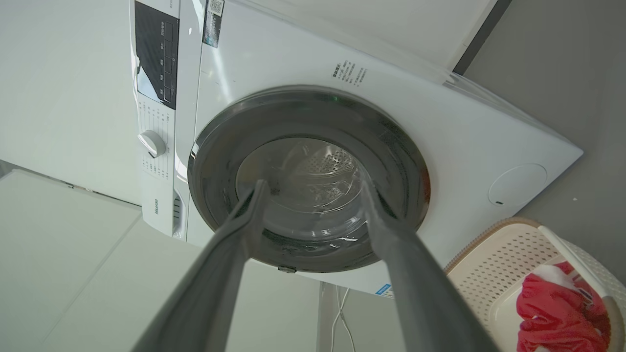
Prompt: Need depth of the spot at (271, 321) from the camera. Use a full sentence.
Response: The camera sees the spot at (271, 321) at a depth of 51.3in.

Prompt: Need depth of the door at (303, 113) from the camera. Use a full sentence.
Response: The camera sees the door at (303, 113) at a depth of 15.1in.

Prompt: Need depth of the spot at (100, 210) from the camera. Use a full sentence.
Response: The camera sees the spot at (100, 210) at a depth of 54.7in.

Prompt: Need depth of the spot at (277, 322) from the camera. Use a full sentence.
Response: The camera sees the spot at (277, 322) at a depth of 51.4in.

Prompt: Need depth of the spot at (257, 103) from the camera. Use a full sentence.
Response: The camera sees the spot at (257, 103) at a depth of 14.7in.

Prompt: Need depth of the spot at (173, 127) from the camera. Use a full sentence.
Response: The camera sees the spot at (173, 127) at a depth of 18.4in.

